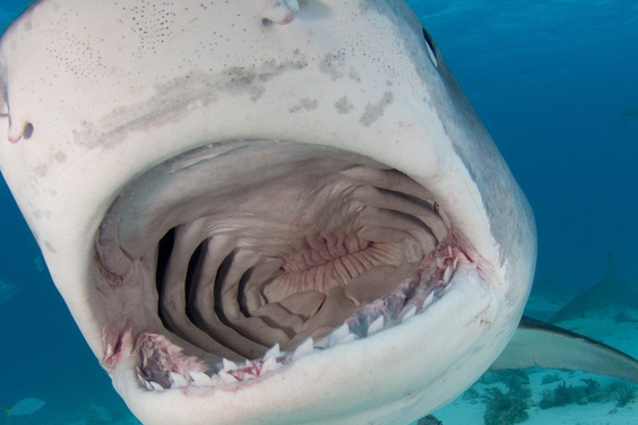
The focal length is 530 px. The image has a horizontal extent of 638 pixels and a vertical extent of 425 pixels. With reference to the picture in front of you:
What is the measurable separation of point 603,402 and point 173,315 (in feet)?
24.3

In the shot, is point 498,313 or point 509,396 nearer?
point 498,313

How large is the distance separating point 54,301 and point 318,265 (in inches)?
3279

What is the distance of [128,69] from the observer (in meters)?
1.05

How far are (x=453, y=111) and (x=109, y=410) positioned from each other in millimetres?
18769

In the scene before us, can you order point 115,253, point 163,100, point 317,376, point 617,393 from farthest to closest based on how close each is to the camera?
point 617,393, point 115,253, point 317,376, point 163,100

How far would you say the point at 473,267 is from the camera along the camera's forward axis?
5.44 ft

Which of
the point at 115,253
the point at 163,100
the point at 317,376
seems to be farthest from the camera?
the point at 115,253

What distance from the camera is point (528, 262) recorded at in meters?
2.00

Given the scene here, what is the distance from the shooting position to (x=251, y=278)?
105 inches

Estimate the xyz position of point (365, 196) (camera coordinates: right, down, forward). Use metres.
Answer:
(0.21, -0.07, 2.36)

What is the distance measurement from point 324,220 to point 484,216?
1.05 meters

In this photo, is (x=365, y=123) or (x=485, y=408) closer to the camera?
(x=365, y=123)

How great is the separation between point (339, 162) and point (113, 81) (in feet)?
3.25

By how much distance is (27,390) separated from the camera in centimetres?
3741

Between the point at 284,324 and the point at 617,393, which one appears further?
the point at 617,393

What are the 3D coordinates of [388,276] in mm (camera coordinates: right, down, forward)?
(320, 294, 2435)

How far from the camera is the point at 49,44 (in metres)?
1.10

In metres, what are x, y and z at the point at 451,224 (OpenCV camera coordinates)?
(0.42, 0.04, 1.66)

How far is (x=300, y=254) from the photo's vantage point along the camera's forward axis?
2.72m

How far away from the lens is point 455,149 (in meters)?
1.48

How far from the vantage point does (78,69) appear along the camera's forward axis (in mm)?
1078

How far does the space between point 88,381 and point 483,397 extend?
87.2 feet
